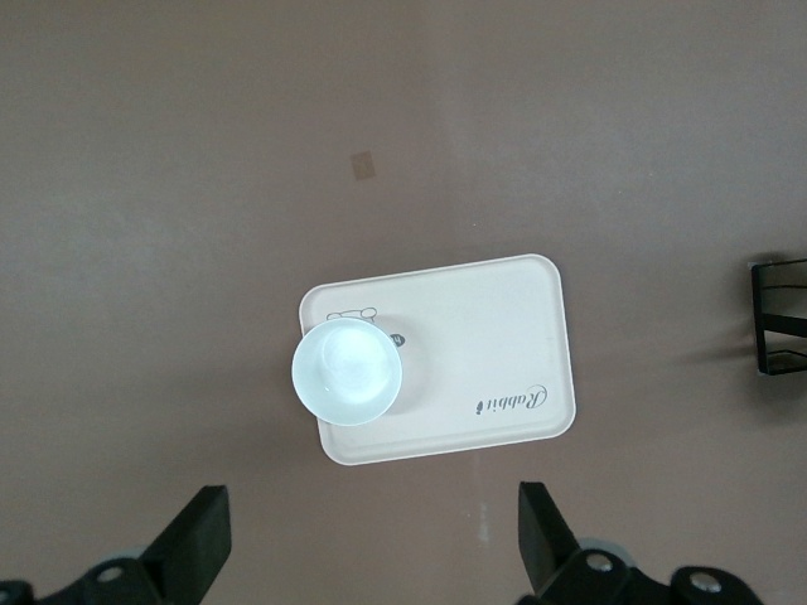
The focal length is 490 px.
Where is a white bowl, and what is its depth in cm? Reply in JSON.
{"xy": [346, 364], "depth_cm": 56.6}
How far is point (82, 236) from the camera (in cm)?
57.5
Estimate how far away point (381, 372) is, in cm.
55.9
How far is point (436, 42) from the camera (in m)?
0.546
